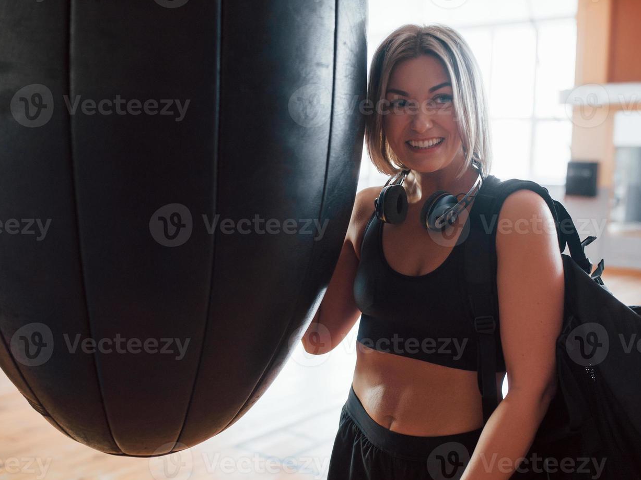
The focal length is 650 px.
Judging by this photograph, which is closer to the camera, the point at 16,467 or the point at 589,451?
the point at 589,451

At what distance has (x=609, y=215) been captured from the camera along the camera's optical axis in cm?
807

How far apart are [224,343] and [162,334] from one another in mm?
64

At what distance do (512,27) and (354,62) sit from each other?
31.2 feet

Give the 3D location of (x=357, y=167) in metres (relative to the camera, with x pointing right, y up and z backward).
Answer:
(0.04, 0.08, -0.73)

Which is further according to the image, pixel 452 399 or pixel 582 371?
pixel 452 399

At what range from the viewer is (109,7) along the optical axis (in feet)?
1.78

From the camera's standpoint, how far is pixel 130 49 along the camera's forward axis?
545 millimetres

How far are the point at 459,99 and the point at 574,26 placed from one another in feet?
29.0

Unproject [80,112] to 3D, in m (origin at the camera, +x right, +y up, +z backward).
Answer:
(-0.20, 0.11, -0.55)

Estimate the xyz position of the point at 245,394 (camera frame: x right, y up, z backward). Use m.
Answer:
(-0.08, -0.17, -0.72)

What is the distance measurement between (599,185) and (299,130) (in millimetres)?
8247

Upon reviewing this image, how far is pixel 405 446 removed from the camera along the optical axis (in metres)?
0.99

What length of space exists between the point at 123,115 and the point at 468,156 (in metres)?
0.57

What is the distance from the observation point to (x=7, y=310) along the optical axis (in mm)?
630

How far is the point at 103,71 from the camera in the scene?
1.79 ft

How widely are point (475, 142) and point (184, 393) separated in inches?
22.3

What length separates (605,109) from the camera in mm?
7930

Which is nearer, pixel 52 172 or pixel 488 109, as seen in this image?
pixel 52 172

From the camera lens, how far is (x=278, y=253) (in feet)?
2.09

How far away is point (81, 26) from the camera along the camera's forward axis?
540 mm

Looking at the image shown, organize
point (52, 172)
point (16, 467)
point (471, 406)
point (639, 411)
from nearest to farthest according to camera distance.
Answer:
point (52, 172)
point (639, 411)
point (471, 406)
point (16, 467)

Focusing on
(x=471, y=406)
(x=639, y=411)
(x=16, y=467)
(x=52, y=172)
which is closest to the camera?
(x=52, y=172)
